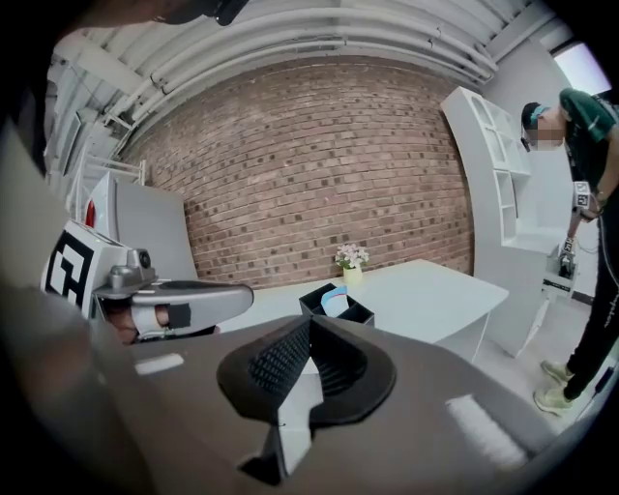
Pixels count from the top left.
Operator: Who is nearer to the camera, the spot at pixel 217,235 or the spot at pixel 258,302?
Robot: spot at pixel 258,302
Operator: Does the spot at pixel 430,296 appear deeper in the image than the spot at pixel 306,378? Yes or no?
Robot: yes
Operator: Are the camera and the spot at pixel 368,117 separated by more than 30 cm? Yes or no?
Robot: yes
